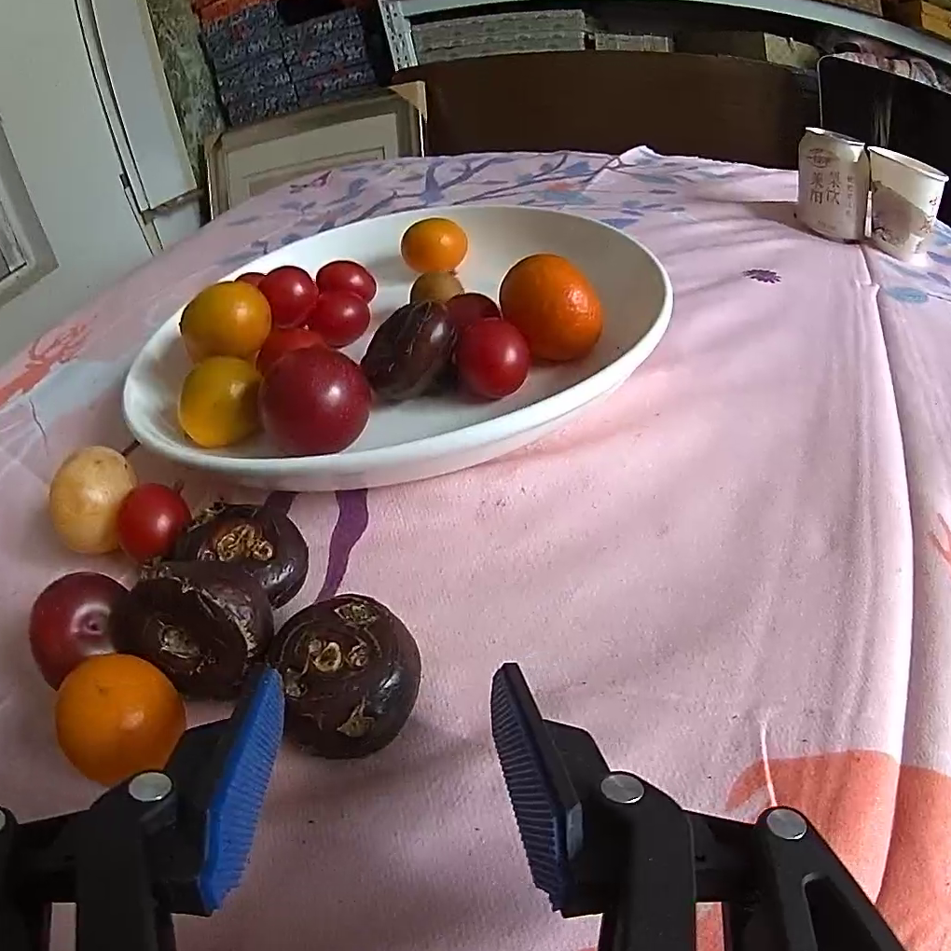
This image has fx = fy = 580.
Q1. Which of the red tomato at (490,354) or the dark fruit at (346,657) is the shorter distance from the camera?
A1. the dark fruit

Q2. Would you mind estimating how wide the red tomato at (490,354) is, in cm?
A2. roughly 2.8 cm

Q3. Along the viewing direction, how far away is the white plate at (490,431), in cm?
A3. roughly 15.9 cm

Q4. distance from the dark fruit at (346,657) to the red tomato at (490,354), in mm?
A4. roughly 125 mm

